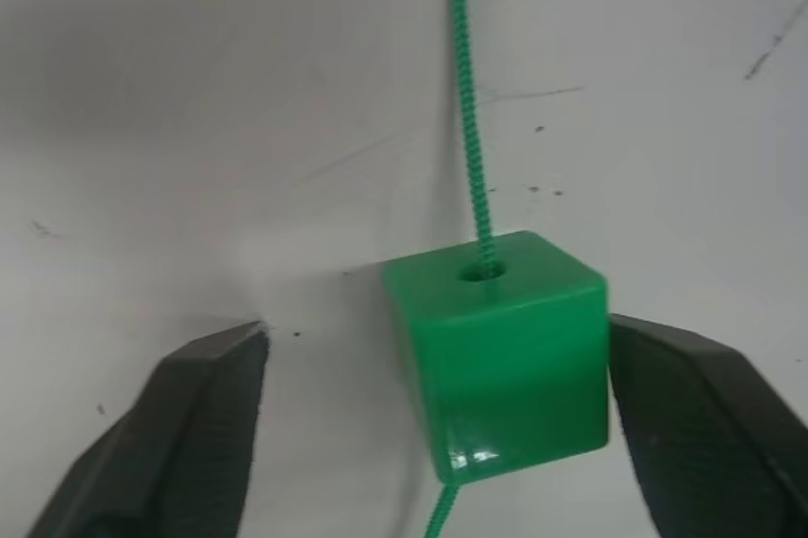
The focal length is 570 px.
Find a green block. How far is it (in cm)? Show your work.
Position in the image: (504, 353)
Opposite edges: (493, 278), (538, 463)
Size in the image = √((538 − 493)² + (463 − 278)²) = 190 px
Real size ≈ 3.0 cm
Depth = focal length × real size ÷ size in the image = 570 × 3.0 ÷ 190 = 9.0 cm
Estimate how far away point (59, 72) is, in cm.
8.3
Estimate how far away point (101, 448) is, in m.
0.065
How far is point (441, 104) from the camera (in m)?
0.095
